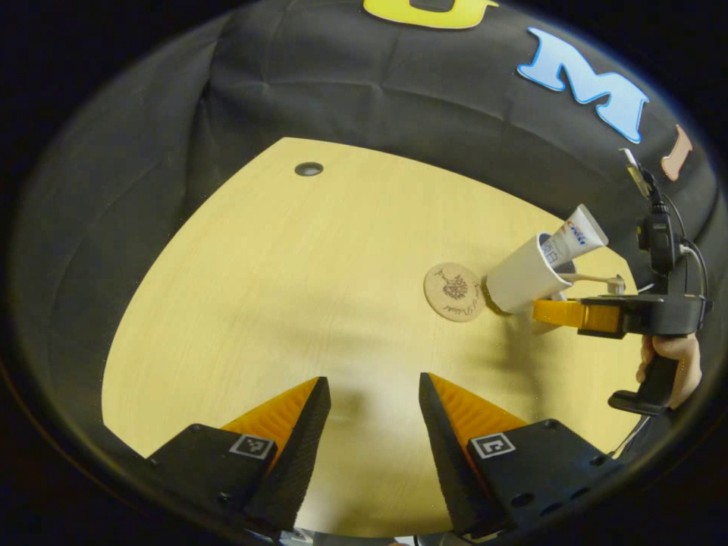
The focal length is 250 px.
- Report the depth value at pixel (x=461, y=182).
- Somewhere near 49.2 cm.
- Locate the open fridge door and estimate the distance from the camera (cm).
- No open fridge door in view, so I can't say.
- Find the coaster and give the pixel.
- (x=454, y=292)
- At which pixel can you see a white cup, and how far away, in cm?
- (x=524, y=279), 24.6 cm
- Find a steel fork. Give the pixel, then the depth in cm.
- There isn't a steel fork in this view.
